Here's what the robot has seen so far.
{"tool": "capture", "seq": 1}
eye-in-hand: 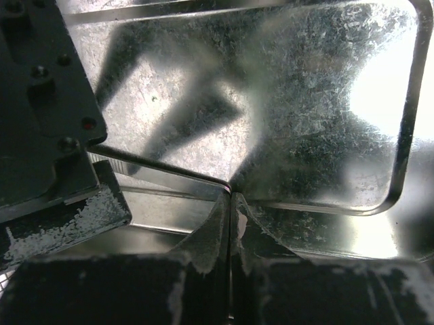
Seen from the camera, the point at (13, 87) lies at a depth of 2.8 inches.
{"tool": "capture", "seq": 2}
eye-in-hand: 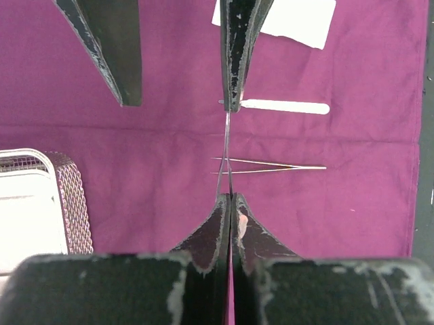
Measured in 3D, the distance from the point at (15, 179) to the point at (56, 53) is 6.0 inches.
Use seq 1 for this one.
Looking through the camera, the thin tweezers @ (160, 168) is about 6.6 inches away.
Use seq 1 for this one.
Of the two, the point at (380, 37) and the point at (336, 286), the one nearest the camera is the point at (336, 286).
